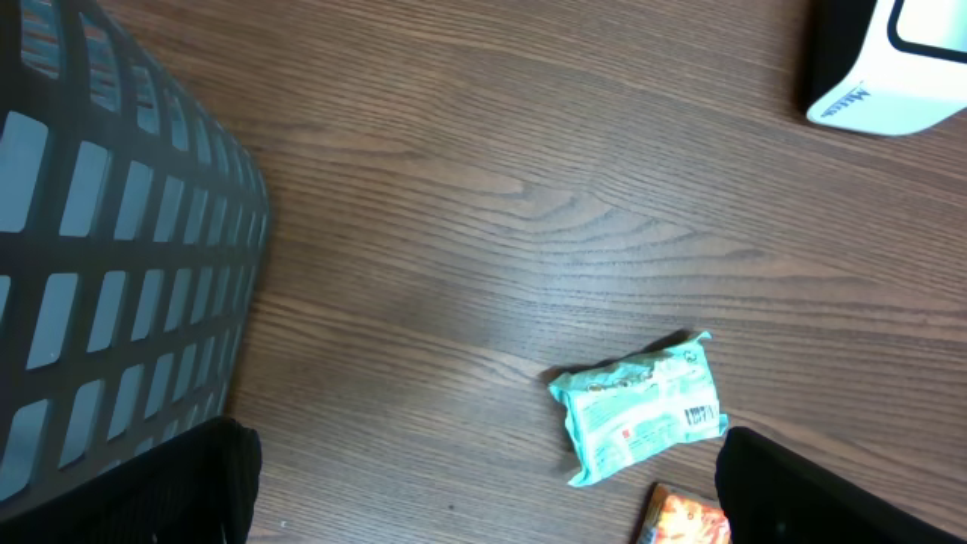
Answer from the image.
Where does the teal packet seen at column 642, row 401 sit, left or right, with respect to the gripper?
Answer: Right
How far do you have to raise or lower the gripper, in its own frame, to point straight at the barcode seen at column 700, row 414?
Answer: Down by 16.8 cm
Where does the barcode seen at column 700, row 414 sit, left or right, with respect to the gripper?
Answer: Right
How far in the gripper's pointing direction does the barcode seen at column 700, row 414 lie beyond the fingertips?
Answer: About 19.4 cm
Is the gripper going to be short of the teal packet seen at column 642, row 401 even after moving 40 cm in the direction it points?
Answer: Nope
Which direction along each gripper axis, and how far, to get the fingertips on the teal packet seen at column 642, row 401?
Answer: Right by 10.7 cm, down by 15.3 cm, forward by 19.1 cm
